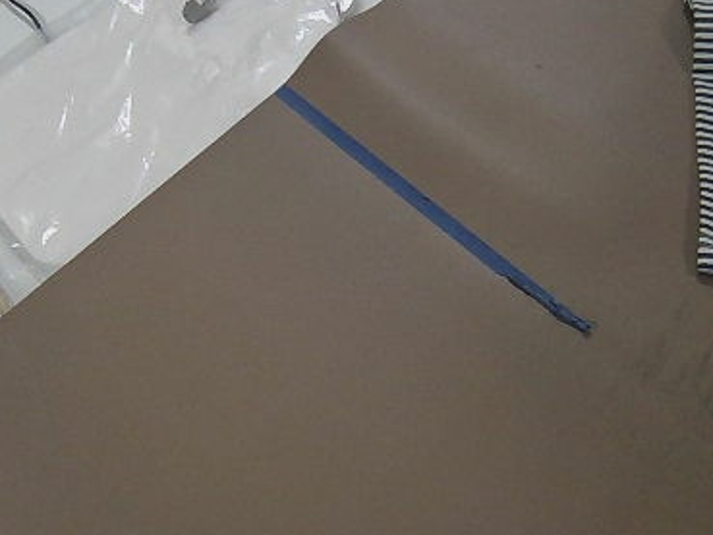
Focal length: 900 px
Estimate depth: the spot at (574, 379). I need it in cm. Just the number. 48.0
When you look at this photo, can you tell me which of the two, the spot at (188, 443) or the spot at (277, 51), is positioned farther away from the camera that took it? spot at (277, 51)
Quick one: depth of the spot at (337, 437) (cm)? Just the number. 48.1
100cm: is the spot at (487, 429) farther than that from the camera? Write 1 for yes and 0 for no. 0
At what distance from the camera does the spot at (470, 288) appear (cm)? Just the number. 51.1
What's the depth to the spot at (445, 288) (cm)? Just the number. 51.3
